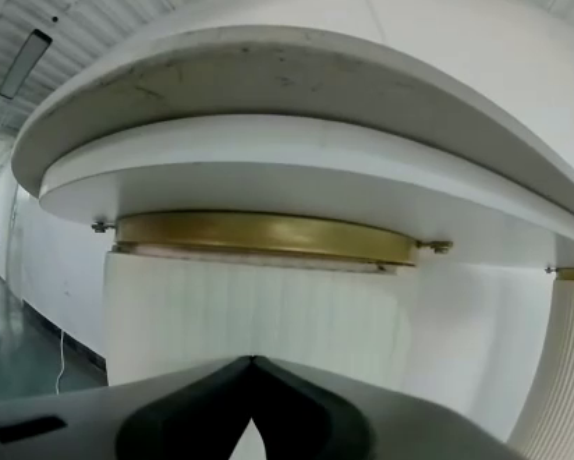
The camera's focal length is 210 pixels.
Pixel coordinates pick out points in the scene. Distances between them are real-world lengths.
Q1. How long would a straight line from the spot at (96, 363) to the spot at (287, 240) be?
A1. 1.425 m

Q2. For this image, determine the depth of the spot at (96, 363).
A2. 0.743 m

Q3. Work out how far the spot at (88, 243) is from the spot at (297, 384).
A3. 1.381 m

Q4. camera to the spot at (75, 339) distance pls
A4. 0.809 m

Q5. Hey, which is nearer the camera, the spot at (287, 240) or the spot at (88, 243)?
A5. the spot at (287, 240)

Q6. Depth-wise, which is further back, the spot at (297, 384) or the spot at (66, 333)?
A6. the spot at (66, 333)

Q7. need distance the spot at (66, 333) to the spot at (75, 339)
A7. 0.129 m

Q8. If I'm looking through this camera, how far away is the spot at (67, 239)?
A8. 0.944 m

